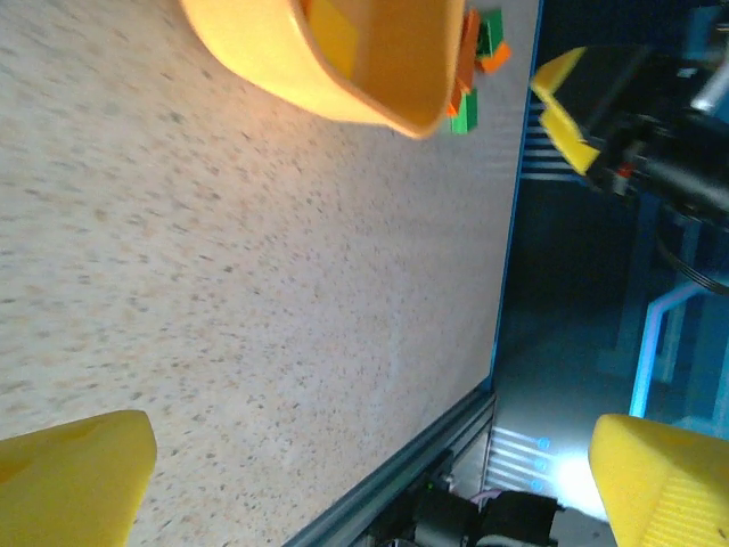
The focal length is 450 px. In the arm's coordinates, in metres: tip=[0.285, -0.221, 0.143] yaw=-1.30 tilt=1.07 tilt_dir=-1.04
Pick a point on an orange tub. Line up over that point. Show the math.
Orange tub: at (296, 80)
Spot straight below the gripper: (57, 324)
Gap right in the picture ≈ 0.077 m
Gap up in the picture ≈ 0.088 m
Picture right, in the arm's axes = (cos(yaw), sin(yaw)) = (cos(-1.30), sin(-1.30)) = (0.267, -0.964)
Picture up, in the arm's axes = (-sin(yaw), cos(yaw)) = (0.964, 0.267)
Move = gap right × picture right + gap up × picture up = 0.077 × (0.267, -0.964) + 0.088 × (0.964, 0.267) = (0.105, -0.051) m
New position = tip + move = (0.285, -0.221) + (0.105, -0.051) = (0.390, -0.272) m
Length of the move = √(0.105² + (-0.051)²) = 0.117 m
Already lined up (within 0.02 m)? 0.117 ≥ 0.02, so no
